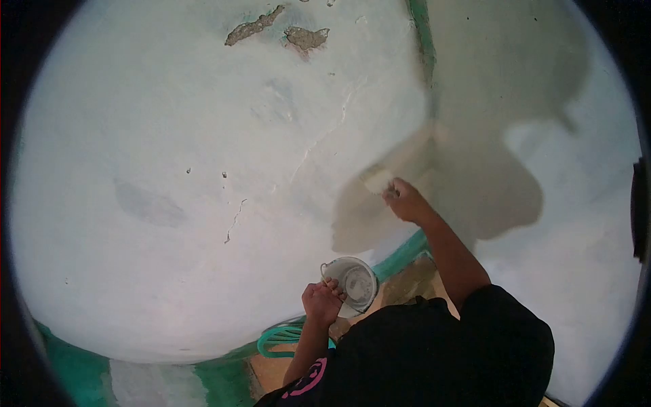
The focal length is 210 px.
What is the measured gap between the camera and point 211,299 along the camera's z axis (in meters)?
0.595

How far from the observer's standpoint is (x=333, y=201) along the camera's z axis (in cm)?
55.0

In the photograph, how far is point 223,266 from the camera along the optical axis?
1.663 feet

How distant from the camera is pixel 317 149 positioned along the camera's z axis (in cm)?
39.8

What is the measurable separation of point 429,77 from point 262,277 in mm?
764

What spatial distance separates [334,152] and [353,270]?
1.511 ft

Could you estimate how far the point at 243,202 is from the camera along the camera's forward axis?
401 millimetres

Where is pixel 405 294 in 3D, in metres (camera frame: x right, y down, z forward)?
(0.756, 0.838, 1.872)

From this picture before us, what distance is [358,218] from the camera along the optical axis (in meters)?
0.671

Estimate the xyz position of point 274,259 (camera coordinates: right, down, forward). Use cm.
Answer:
(-17.2, 15.5, 62.6)

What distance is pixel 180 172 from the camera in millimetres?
281

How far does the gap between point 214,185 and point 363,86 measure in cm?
33.0

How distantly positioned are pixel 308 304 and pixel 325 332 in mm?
82

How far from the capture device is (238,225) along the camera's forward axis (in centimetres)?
43.5

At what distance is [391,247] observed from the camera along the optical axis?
1.145 m

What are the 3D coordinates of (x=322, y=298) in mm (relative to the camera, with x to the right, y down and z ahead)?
(-17, 206, 455)
